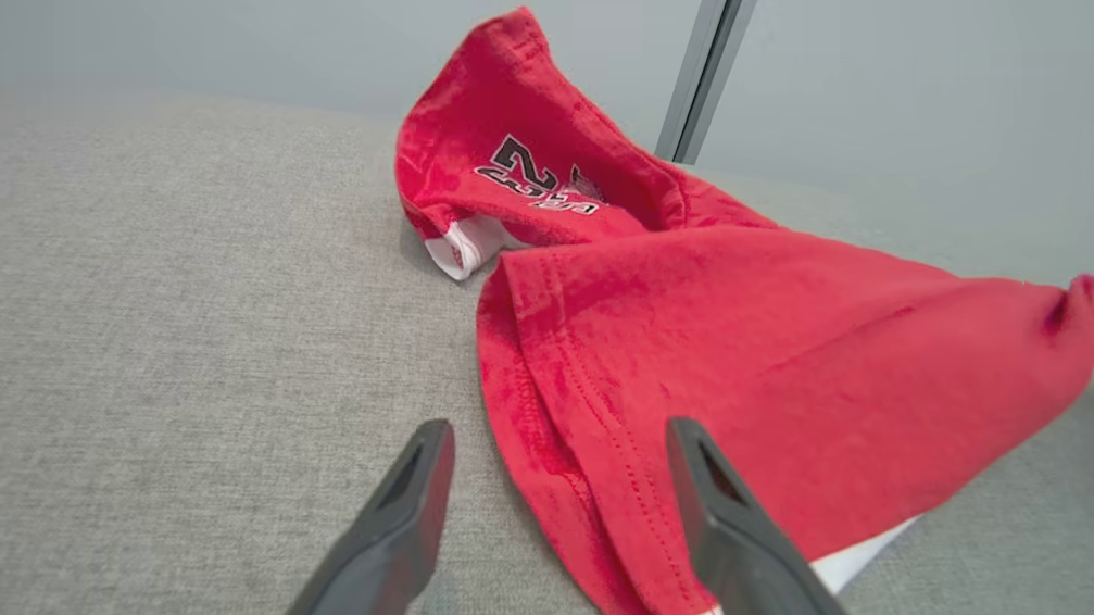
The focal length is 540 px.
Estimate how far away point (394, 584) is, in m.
0.077
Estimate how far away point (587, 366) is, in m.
0.170
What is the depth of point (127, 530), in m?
0.128
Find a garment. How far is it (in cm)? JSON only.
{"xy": [864, 368], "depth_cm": 17.9}
